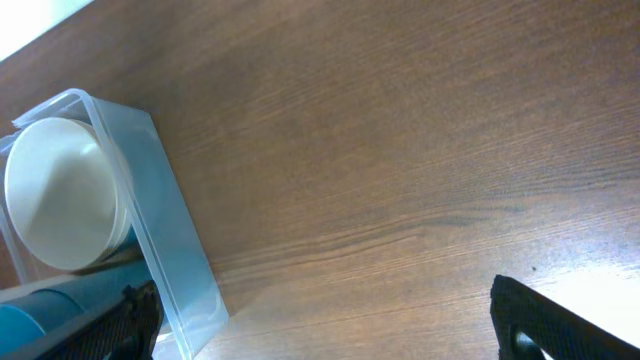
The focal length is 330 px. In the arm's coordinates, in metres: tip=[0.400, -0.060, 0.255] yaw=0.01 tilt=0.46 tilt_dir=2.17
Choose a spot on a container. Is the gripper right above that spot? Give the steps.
Container: pixel (196, 315)
Going straight down, the gripper lands at: (384, 200)
Gap right in the picture ≈ -0.196 m
Gap up in the picture ≈ -0.129 m
Picture right, in the arm's axes = (cos(yaw), sin(yaw)) = (cos(0.01), sin(0.01)) = (1.000, 0.010)
Picture up, in the arm's axes = (-sin(yaw), cos(yaw)) = (-0.010, 1.000)
Move = gap right × picture right + gap up × picture up = -0.196 × (1.000, 0.010) + (-0.129) × (-0.010, 1.000) = (-0.195, -0.131) m
New position = tip + move = (0.400, -0.060) + (-0.195, -0.131) = (0.205, -0.191) m
Distance to move = √((-0.195)² + (-0.131)²) = 0.235 m
Lined up (within 0.02 m)? 0.235 ≥ 0.02, so no
